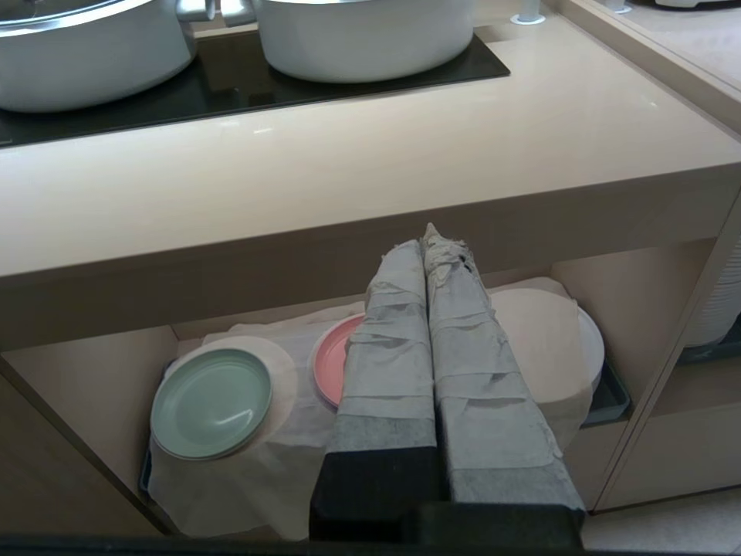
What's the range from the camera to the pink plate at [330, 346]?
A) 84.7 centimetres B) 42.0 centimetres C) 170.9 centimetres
A
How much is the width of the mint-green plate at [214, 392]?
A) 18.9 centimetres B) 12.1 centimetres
A
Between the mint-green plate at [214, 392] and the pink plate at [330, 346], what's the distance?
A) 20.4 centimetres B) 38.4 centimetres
A
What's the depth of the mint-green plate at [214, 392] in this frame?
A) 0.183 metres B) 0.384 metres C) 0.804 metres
C
